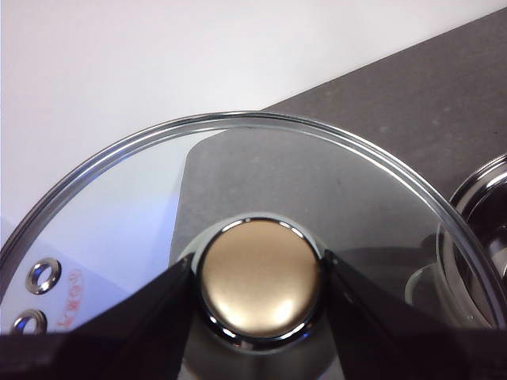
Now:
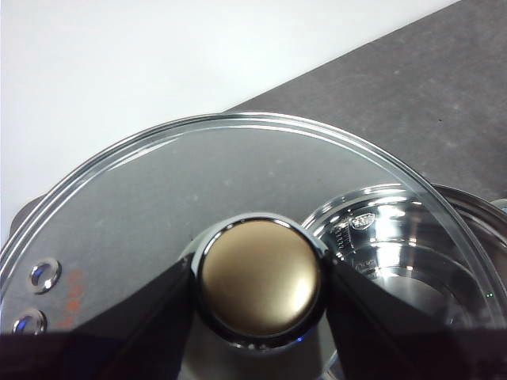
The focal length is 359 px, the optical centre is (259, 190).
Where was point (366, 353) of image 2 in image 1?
on the gripper
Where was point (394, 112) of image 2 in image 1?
out of view
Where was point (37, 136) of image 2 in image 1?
[214, 76]
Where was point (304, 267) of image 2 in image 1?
moved
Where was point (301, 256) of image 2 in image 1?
moved
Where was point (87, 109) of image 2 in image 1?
[257, 52]
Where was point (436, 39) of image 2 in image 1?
out of view
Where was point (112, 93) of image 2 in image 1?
[280, 36]
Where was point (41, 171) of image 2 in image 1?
[213, 108]
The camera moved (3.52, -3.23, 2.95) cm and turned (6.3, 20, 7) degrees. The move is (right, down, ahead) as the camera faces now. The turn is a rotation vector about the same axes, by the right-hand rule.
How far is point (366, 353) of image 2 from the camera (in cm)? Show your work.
Match in image 1: it moves with the camera, so can't triangulate
Estimated depth ~ 8.8 cm
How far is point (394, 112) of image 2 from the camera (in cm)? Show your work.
Match in image 1: out of view, so can't triangulate
Estimated depth ~ 65.2 cm
